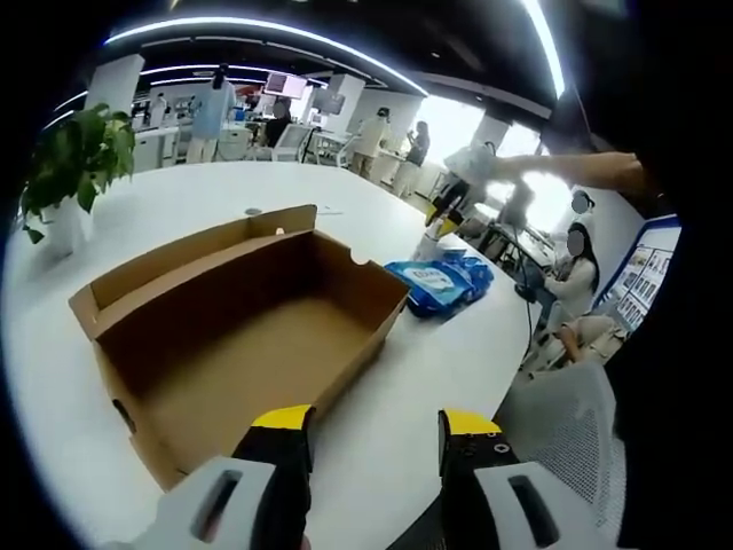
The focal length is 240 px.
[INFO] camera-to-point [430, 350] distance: 34 centimeters
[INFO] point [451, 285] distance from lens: 43 centimeters
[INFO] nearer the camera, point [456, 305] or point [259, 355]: point [259, 355]
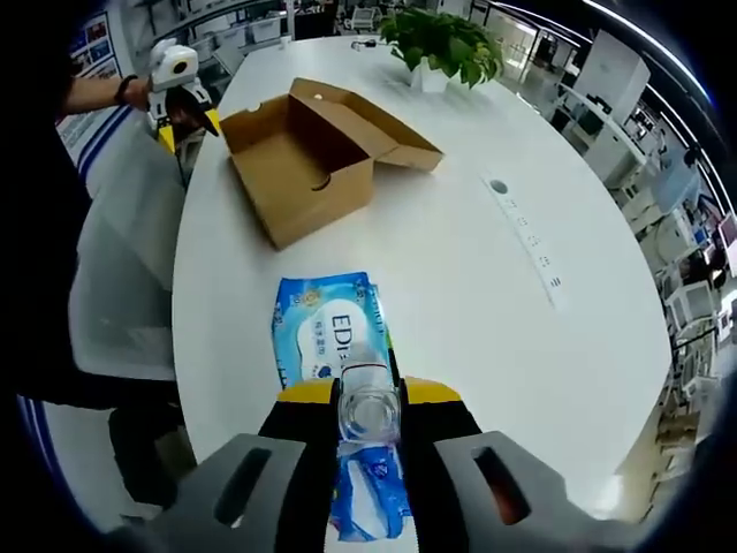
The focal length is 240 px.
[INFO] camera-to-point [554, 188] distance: 43 centimeters
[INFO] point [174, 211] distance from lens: 34 centimeters
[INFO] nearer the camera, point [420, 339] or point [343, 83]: point [420, 339]
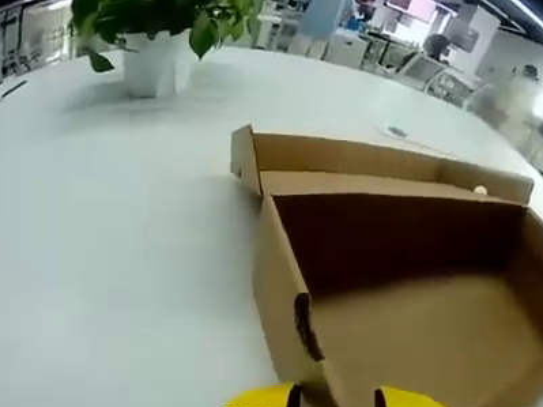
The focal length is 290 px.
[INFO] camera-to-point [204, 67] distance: 66 centimeters
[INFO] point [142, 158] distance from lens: 33 centimeters
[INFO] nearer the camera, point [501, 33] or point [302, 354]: point [302, 354]
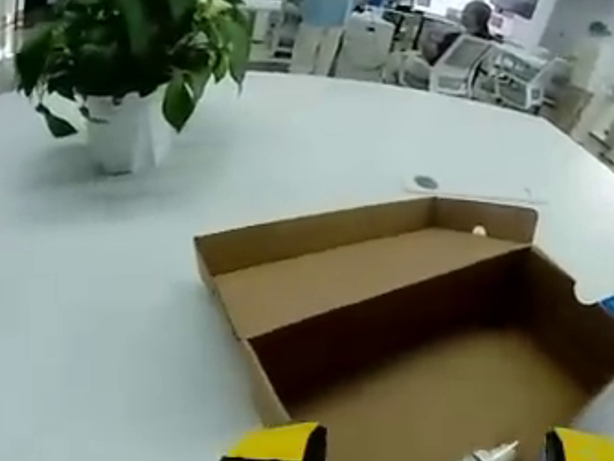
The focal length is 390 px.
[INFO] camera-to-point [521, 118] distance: 106 centimeters
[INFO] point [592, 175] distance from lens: 77 centimeters
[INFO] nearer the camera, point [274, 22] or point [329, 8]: point [329, 8]
